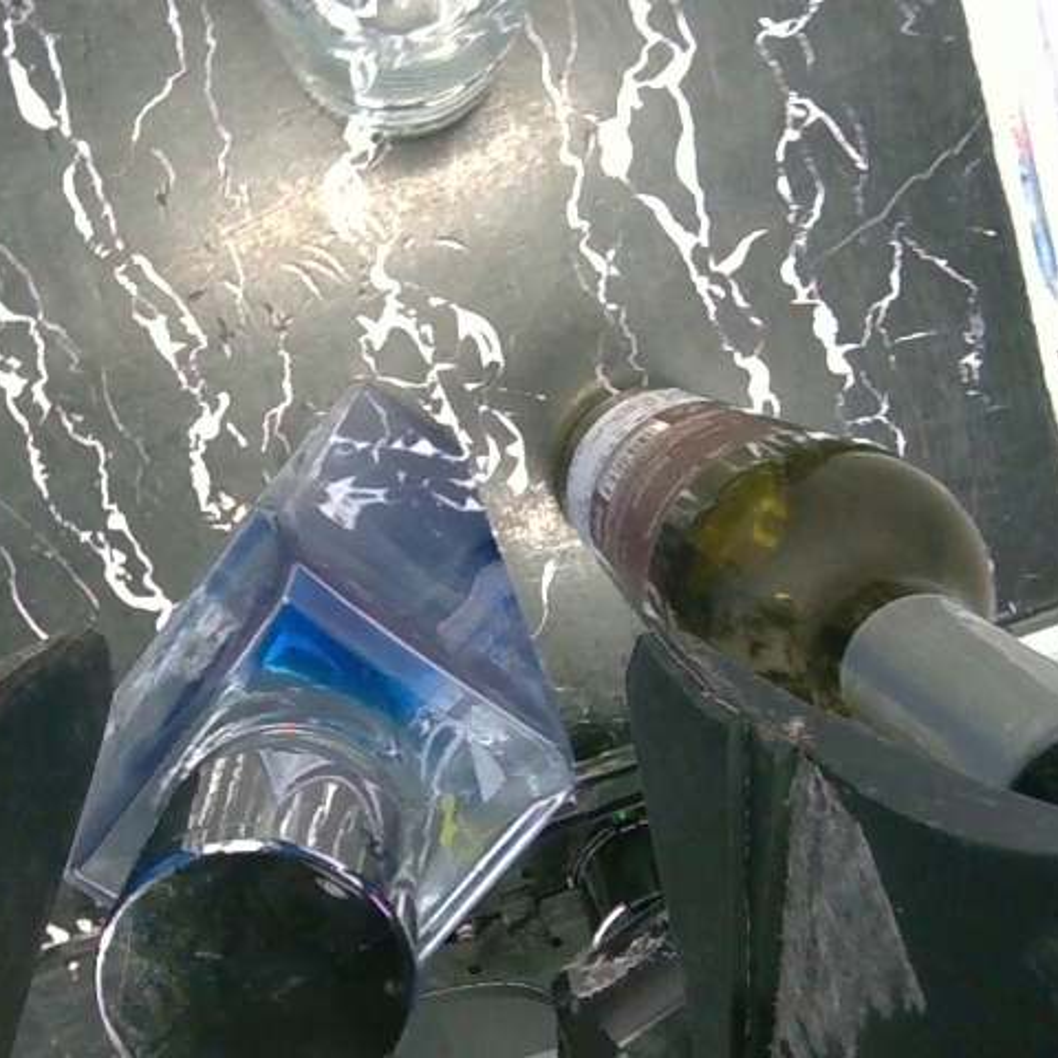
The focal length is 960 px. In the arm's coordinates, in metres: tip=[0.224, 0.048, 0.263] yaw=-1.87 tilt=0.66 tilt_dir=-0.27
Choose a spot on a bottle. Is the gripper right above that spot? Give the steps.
Bottle: at (785, 545)
Spot straight below the gripper: (370, 651)
Gap right in the picture: about 0.086 m
Gap up in the picture: about 0.003 m
Picture right, in the arm's axes = (cos(yaw), sin(yaw)) = (cos(-1.87), sin(-1.87)) = (-0.295, -0.956)
Picture up, in the arm's axes = (-sin(yaw), cos(yaw)) = (0.956, -0.295)
Move = gap right * picture right + gap up * picture up = 0.086 * (-0.295, -0.956) + 0.003 * (0.956, -0.295) = (-0.023, -0.083) m
Target = tip + move = (0.224, 0.048) + (-0.023, -0.083) = (0.201, -0.035) m
Distance to move = sqrt((-0.023)^2 + (-0.083)^2) = 0.086 m
Lined up (within 0.02 m)? 0.086 >= 0.02, so no
